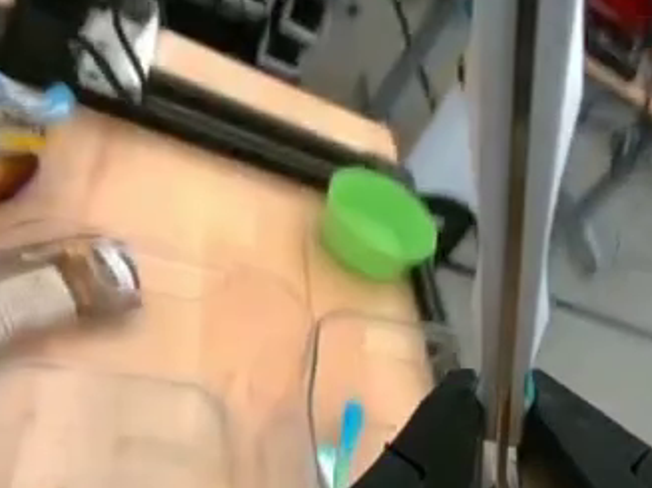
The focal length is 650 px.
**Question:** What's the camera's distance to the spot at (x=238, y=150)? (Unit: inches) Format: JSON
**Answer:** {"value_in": 25.1}

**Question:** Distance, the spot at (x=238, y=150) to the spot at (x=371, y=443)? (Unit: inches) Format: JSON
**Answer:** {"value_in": 12.2}

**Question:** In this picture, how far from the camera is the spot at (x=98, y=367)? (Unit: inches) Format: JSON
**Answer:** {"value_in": 16.7}

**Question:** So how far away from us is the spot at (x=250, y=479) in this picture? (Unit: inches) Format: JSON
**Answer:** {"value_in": 16.4}

